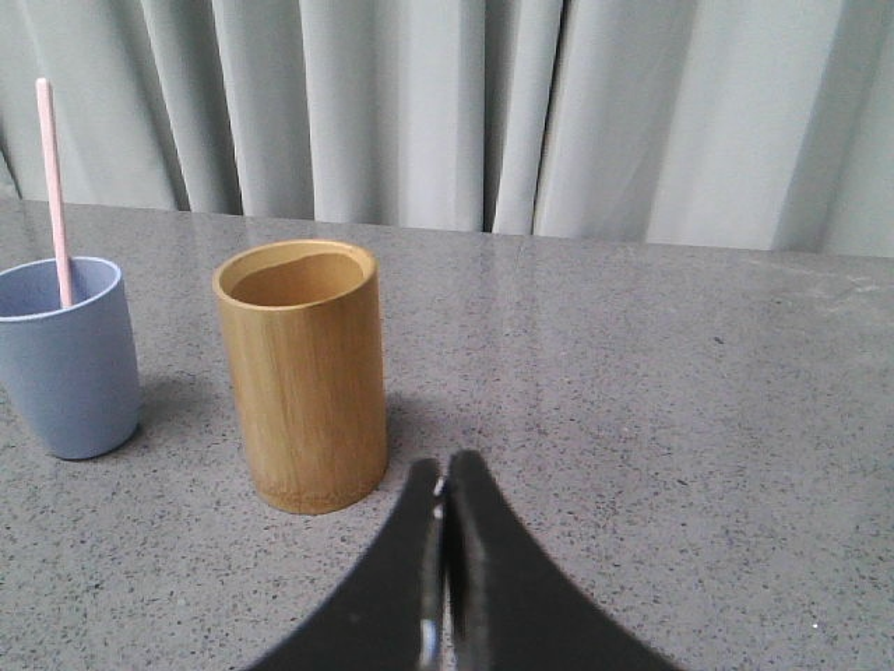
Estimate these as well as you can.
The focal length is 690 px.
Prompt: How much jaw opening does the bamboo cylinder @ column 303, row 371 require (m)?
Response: 0.076 metres

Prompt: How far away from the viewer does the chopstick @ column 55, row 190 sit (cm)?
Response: Roughly 40.5 centimetres.

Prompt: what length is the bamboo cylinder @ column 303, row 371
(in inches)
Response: It comes to about 5.8 inches.

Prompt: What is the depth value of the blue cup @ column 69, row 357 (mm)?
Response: I'd say 371 millimetres.

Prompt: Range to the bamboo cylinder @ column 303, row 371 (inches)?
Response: Approximately 12.8 inches.

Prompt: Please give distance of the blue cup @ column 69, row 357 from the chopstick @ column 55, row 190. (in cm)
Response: About 10.4 centimetres apart.

